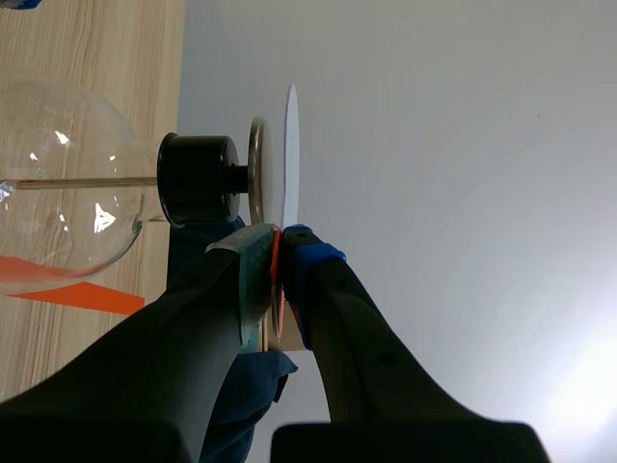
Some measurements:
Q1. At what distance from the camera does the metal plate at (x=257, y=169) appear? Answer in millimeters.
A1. 136 millimeters.

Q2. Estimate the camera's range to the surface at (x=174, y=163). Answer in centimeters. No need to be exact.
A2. 14 centimeters.

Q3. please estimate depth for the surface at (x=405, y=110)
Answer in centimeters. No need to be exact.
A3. 81 centimeters.

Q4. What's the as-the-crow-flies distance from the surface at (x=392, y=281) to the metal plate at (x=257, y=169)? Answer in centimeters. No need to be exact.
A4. 90 centimeters.

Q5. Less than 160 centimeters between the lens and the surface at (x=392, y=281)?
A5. Yes.

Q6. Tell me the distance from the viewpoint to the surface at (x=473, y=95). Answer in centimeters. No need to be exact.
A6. 80 centimeters.

